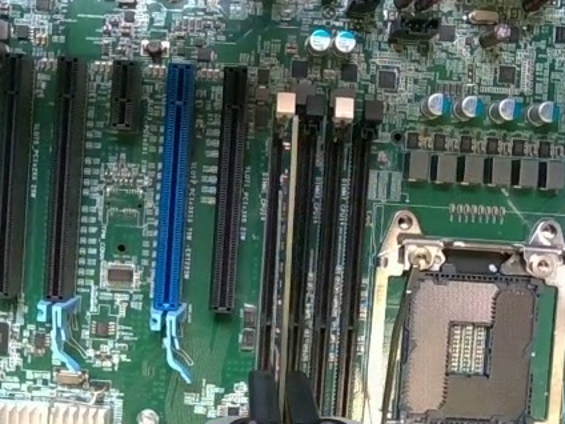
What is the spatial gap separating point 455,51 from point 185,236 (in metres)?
0.125

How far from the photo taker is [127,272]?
197 mm

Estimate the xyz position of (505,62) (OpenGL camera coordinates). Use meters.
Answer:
(0.086, 0.058, -0.206)

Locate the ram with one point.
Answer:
(287, 266)

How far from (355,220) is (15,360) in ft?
0.462

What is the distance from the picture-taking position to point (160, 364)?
20.0 centimetres

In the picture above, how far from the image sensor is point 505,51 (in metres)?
0.206

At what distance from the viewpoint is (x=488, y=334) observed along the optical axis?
0.689ft

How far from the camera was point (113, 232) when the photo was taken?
196mm

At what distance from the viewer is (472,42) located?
0.672ft

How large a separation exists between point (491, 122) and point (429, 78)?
29 mm

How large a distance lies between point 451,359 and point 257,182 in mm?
101

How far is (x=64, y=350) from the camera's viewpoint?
197mm

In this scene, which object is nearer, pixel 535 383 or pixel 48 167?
pixel 48 167

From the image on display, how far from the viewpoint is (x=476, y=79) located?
0.206 m

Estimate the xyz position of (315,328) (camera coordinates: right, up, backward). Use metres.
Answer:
(0.012, -0.044, -0.203)

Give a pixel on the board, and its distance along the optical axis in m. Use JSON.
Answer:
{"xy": [119, 39], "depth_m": 0.193}
